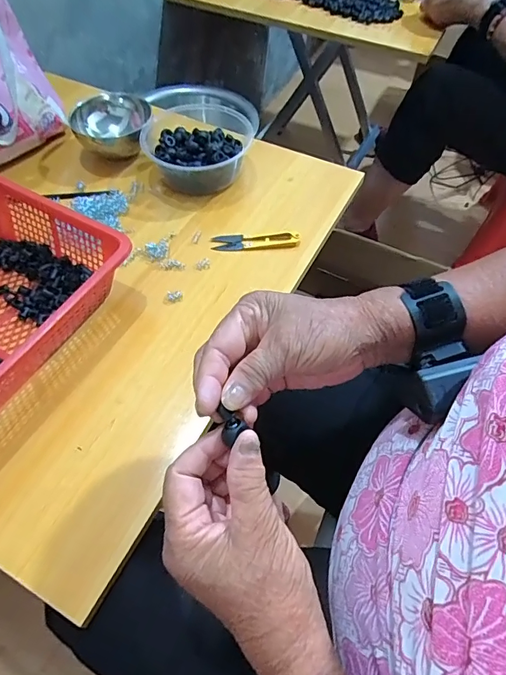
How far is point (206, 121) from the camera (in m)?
0.53
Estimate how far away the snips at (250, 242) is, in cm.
52.4
